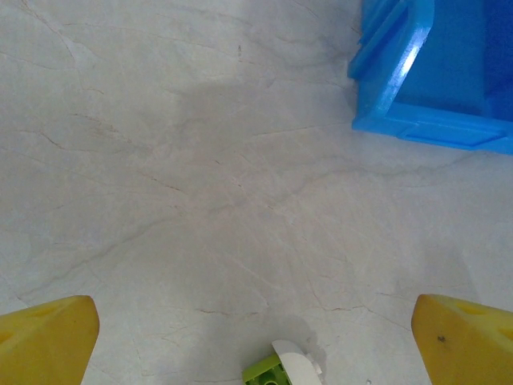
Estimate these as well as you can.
1. Would lining up on the lime-and-white brick near 281,369 mean heading right? Yes or no?
yes
2. How far ahead of your fingertips is the lime-and-white brick near 281,369, counting only the way the gripper faces? Measure in centimetres.
8.4
